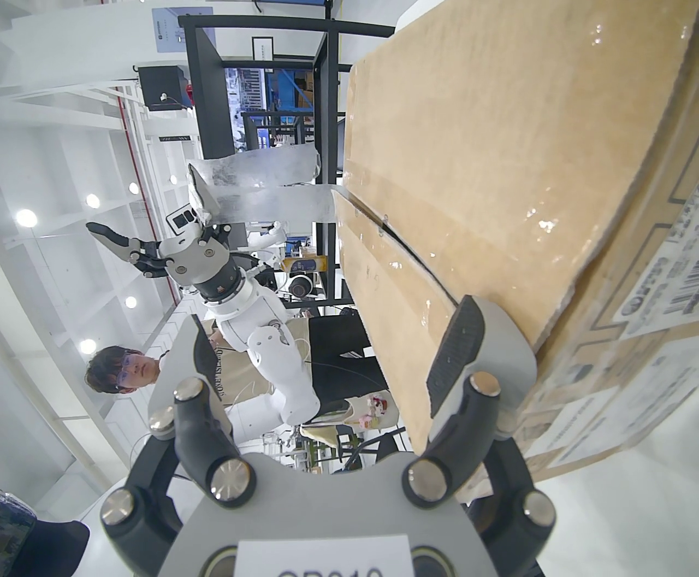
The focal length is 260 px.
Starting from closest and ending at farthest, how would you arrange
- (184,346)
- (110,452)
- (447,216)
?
(184,346) < (447,216) < (110,452)

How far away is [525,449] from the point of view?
0.12 metres

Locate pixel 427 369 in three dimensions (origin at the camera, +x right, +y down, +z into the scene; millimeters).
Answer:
(49, 49, 154)

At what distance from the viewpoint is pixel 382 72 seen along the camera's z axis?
189 millimetres

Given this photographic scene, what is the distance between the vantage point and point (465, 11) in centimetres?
9.8

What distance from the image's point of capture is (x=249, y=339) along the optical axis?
1.325 feet

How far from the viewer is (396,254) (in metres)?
0.19

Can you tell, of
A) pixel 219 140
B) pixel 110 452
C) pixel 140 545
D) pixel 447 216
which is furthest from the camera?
pixel 110 452

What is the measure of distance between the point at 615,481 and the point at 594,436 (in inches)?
4.88

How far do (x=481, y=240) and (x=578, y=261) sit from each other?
0.126ft

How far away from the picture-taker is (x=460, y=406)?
67mm

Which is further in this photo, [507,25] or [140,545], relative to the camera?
[507,25]

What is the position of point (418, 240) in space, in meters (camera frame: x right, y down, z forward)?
(0.044, -0.027, 0.156)

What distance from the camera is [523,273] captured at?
8.4 centimetres

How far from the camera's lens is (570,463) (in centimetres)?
15.0

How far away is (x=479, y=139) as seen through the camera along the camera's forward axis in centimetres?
10.0

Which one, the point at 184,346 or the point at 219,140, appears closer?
the point at 184,346

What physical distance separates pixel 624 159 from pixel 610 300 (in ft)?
0.12

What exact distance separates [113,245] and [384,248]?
0.28m

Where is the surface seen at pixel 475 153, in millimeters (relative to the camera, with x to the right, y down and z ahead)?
(53, -54, 103)

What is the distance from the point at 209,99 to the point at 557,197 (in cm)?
87.4

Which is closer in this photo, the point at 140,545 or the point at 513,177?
the point at 140,545

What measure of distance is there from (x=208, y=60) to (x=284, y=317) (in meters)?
0.74
